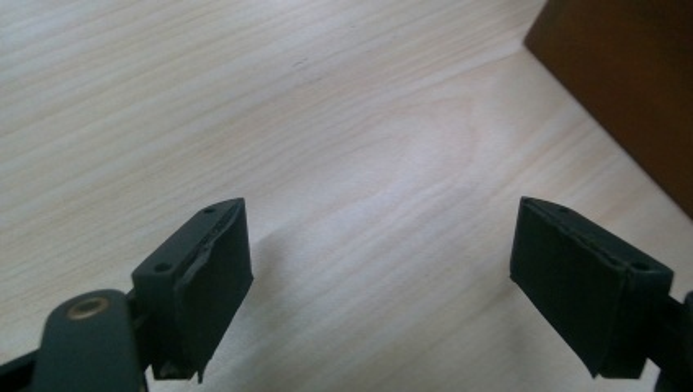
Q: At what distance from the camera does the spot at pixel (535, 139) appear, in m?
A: About 0.132 meters.
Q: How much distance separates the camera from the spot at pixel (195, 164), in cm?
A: The depth is 12.8 centimeters.
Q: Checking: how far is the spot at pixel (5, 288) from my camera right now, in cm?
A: About 11.2 centimeters.
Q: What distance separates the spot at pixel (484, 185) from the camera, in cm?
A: Depth: 12.6 centimeters.
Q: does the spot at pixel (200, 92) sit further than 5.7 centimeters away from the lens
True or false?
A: True.
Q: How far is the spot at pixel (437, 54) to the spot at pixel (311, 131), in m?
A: roughly 0.062 meters
